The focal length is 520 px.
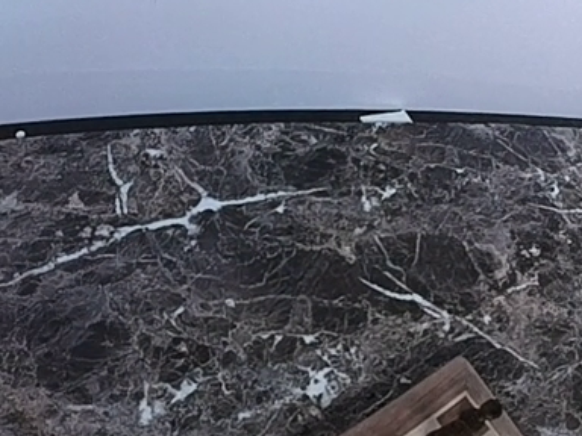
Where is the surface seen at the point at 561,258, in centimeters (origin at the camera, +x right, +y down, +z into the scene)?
(27.0, 4.0, 47.2)

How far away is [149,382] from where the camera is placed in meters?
0.315

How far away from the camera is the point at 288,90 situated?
19.35 inches

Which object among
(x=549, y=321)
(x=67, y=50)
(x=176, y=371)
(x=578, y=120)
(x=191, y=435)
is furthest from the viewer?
(x=578, y=120)

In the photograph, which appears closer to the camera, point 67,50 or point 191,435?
point 191,435

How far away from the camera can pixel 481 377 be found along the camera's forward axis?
1.223 feet

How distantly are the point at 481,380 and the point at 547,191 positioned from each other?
277 mm

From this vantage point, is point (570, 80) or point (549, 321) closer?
point (549, 321)

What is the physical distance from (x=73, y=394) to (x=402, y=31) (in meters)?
0.410

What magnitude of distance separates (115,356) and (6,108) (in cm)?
24.5

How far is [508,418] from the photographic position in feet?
1.076

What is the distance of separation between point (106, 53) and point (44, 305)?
0.205 metres

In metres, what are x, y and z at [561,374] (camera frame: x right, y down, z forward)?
(0.229, 0.135, 0.389)

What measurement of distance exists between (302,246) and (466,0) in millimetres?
282

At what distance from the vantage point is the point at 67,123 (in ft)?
1.370

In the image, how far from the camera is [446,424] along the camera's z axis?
288 millimetres

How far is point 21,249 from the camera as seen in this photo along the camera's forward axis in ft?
1.126

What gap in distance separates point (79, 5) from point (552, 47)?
1.640 ft

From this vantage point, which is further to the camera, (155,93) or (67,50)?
(155,93)

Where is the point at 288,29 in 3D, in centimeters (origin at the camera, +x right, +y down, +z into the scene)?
(-0.4, -16.3, 43.1)

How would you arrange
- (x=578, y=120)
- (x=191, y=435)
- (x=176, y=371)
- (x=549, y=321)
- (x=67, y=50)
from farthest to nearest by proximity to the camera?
(x=578, y=120)
(x=549, y=321)
(x=67, y=50)
(x=176, y=371)
(x=191, y=435)

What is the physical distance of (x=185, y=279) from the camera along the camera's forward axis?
364 mm

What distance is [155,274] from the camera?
36.0cm
